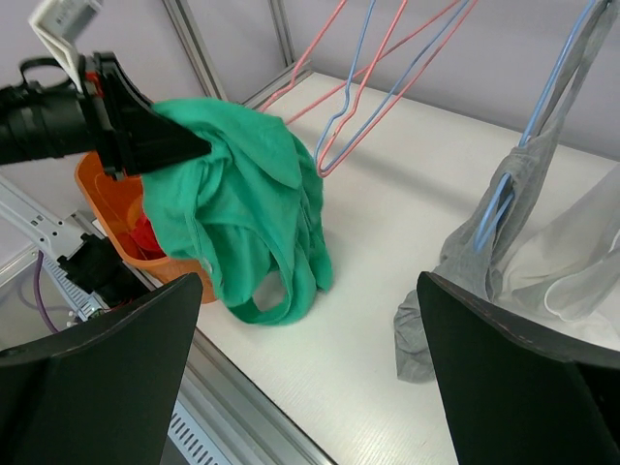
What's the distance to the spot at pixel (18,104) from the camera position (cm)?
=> Roughly 30.6 cm from the viewpoint.
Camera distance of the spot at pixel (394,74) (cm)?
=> About 91.8 cm from the camera.
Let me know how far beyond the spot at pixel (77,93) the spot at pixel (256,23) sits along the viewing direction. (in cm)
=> The spot at pixel (256,23) is farther by 71.1 cm.
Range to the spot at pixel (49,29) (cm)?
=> Somewhere near 27.4 cm.
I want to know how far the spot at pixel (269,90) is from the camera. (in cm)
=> I'd say 100.2 cm.
